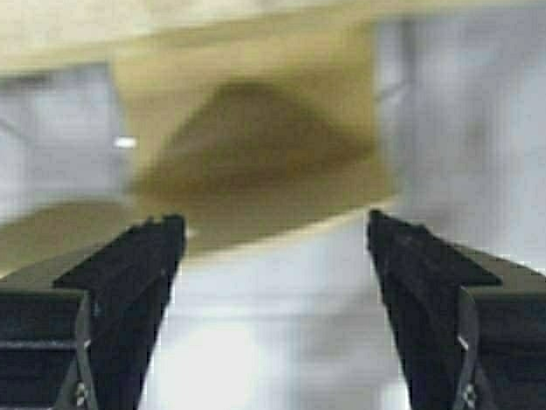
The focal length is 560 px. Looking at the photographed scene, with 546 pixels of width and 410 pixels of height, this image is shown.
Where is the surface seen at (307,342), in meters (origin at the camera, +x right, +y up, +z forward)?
(0.069, -0.279, 1.153)

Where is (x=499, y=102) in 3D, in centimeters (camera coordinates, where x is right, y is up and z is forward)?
(43.0, 19.5, 105.5)

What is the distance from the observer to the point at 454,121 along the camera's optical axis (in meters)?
1.093

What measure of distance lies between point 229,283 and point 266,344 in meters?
0.147

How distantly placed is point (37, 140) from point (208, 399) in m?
0.687

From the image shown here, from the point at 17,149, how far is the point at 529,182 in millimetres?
1107

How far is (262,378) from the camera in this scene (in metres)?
1.178

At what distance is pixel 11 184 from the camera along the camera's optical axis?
1.315 meters

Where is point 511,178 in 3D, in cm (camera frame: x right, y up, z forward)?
(45.5, 5.0, 106.1)

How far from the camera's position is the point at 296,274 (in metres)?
1.156

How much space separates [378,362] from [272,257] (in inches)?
11.75

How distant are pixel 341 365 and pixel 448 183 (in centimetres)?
42.3

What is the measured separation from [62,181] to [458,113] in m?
0.864

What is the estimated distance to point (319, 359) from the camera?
1.147 meters

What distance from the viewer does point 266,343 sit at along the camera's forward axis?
1.171 m

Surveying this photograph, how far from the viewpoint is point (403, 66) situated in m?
1.106

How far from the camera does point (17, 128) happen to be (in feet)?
4.276

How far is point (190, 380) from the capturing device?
1205 millimetres
